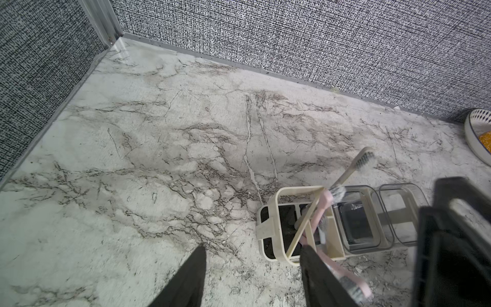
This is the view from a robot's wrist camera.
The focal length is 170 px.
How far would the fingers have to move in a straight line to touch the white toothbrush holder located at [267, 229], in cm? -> roughly 13 cm
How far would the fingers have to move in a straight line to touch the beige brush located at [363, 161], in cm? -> roughly 12 cm
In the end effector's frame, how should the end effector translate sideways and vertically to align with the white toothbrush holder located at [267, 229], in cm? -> 2 cm right / 9 cm down
